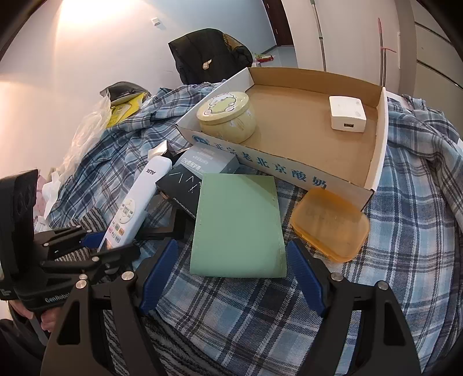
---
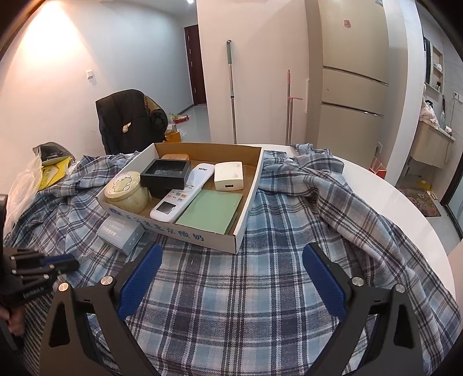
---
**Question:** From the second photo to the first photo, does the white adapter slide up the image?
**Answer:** Yes.

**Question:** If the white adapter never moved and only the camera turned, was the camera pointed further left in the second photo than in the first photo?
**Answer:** No.

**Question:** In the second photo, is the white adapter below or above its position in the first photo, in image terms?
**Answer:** Below.

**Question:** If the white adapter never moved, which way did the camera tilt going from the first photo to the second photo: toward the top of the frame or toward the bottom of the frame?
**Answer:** Toward the top of the frame.

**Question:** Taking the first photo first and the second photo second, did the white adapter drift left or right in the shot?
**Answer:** Left.

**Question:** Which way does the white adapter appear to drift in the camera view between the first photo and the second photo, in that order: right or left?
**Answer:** Left.

